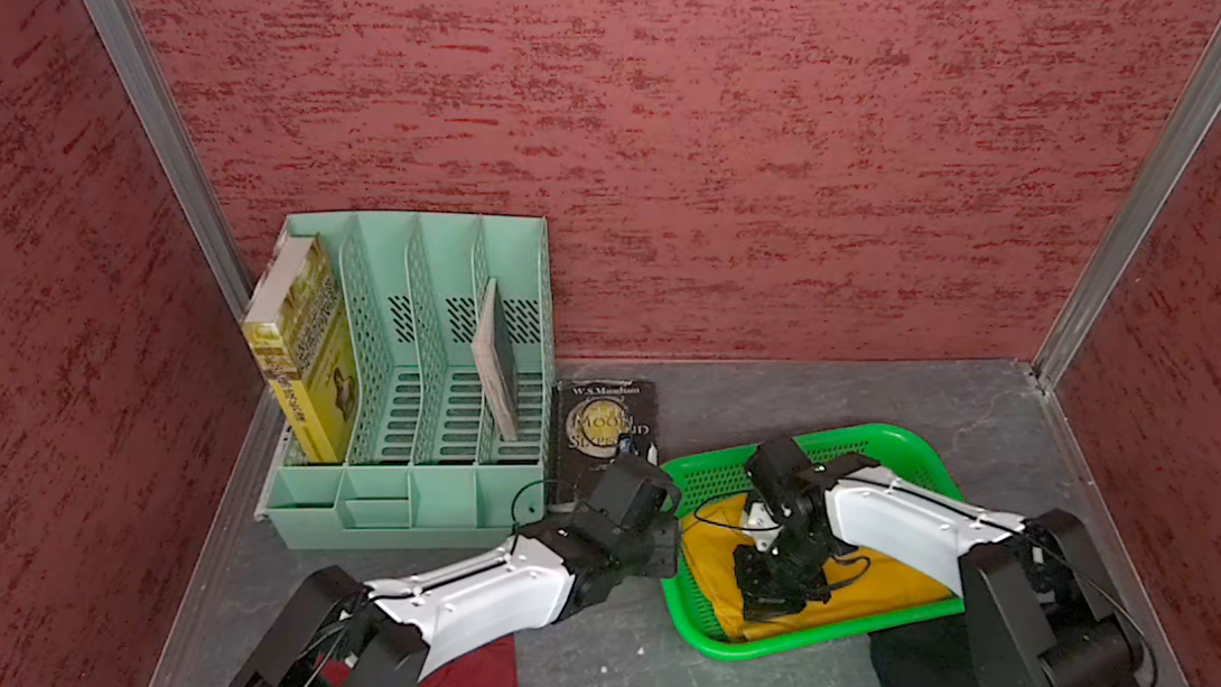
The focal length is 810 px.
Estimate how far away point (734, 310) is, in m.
1.19
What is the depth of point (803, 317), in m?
1.21
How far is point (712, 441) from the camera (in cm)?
114.8
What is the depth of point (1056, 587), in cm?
59.2
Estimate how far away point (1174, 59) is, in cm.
91.6
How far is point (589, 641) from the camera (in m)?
0.95
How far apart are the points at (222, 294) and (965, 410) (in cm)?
106.8
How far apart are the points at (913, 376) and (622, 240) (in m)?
0.49
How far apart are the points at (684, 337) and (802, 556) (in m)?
0.51
